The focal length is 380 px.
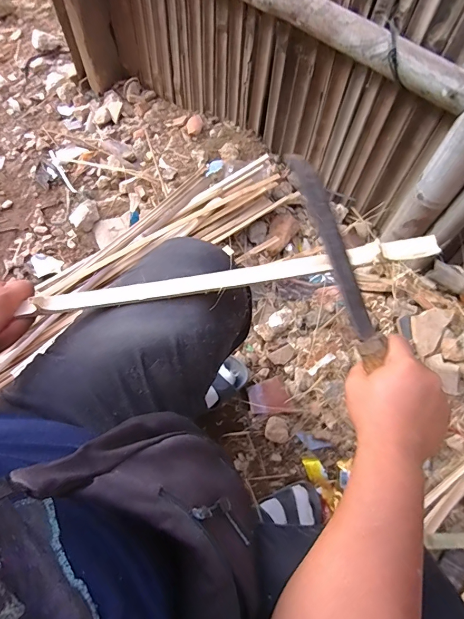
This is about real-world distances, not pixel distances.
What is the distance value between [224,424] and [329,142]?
0.679 m

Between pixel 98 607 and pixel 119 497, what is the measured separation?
0.077m

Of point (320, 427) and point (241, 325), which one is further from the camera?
point (320, 427)

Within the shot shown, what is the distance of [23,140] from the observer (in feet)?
3.449

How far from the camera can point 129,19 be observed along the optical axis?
3.186 ft

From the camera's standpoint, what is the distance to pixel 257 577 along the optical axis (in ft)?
1.091

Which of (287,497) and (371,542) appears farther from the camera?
(287,497)

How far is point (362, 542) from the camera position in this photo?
0.963 feet

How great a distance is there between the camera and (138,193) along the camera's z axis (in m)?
0.940

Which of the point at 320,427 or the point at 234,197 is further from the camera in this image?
the point at 234,197

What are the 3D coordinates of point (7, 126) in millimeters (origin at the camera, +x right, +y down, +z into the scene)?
(-640, -520, 1073)

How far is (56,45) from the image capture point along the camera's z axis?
116.6cm

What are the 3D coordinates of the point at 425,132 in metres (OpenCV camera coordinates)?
(0.376, -0.344, 0.730)

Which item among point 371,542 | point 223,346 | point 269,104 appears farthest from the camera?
point 269,104

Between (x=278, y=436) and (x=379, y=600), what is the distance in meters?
0.489

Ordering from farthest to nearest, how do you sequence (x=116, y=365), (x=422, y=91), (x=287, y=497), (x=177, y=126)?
1. (x=177, y=126)
2. (x=287, y=497)
3. (x=422, y=91)
4. (x=116, y=365)

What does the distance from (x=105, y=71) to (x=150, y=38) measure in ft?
0.588

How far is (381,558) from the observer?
0.933ft

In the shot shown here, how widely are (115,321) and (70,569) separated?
0.243m

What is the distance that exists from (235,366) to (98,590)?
0.564m

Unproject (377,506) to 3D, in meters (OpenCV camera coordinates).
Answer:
(0.117, 0.159, 0.305)

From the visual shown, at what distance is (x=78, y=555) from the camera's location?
0.874ft

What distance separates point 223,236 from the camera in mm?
871
